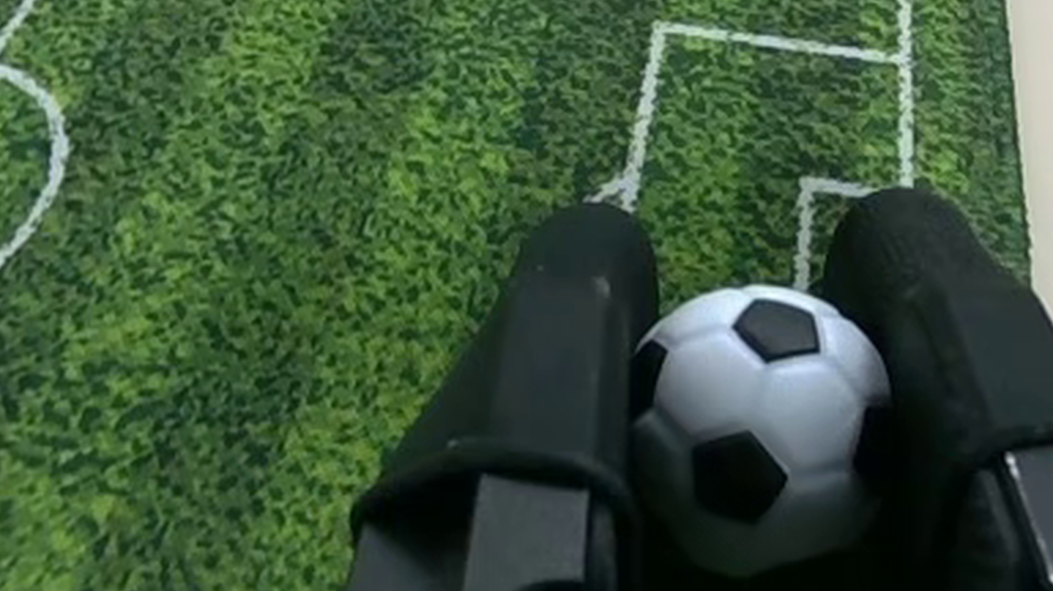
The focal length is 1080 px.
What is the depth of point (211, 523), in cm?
8.8
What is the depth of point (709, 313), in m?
0.081
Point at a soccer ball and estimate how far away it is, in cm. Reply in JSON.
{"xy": [756, 430], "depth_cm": 7.4}
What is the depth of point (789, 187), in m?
0.113
